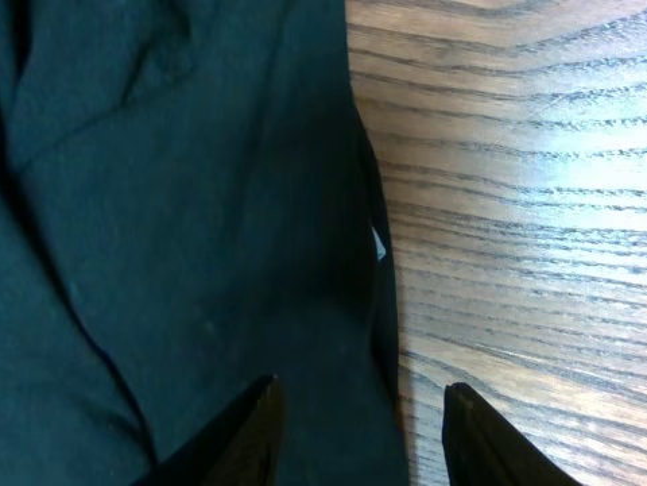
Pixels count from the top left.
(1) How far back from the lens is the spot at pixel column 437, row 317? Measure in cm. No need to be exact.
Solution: 14 cm
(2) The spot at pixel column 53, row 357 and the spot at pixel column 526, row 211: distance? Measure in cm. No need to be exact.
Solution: 14 cm
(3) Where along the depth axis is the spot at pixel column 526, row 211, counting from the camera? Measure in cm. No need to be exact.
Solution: 12 cm
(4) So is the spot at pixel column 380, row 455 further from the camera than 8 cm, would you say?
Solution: Yes
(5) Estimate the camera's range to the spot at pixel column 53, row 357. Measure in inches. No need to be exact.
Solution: 5 in
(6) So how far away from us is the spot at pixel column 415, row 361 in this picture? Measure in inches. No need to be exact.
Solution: 5 in
